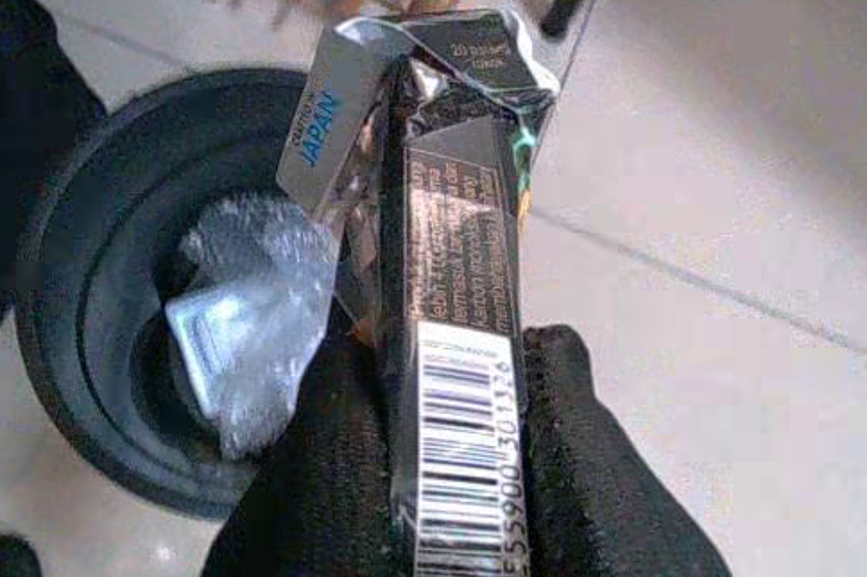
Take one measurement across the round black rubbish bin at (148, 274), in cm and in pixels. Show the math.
Physical size ≈ 21.0 cm
Edges: (122, 484), (172, 84)
Apparent size = sqrt((172 - 122)^2 + (484 - 84)^2) = 403 px
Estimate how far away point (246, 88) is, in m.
0.393
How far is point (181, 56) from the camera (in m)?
0.645
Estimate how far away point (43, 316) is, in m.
0.383
